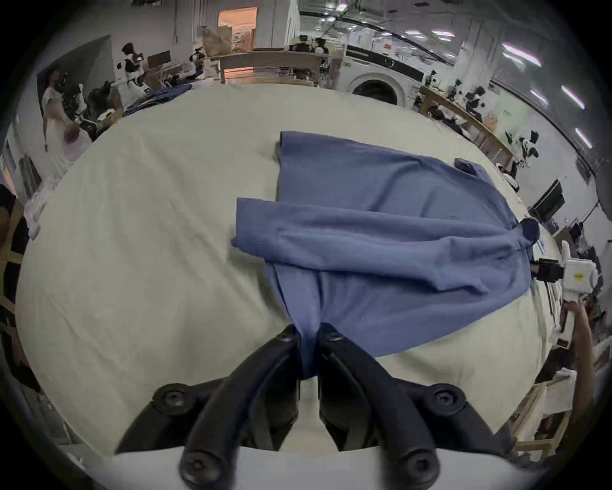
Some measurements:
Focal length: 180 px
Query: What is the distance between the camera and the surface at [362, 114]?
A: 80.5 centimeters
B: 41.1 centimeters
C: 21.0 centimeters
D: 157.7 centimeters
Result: B
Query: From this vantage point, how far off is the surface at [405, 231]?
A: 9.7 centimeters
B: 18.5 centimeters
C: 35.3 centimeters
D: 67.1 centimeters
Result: B
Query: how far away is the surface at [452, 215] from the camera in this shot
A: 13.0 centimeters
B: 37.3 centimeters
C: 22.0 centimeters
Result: C
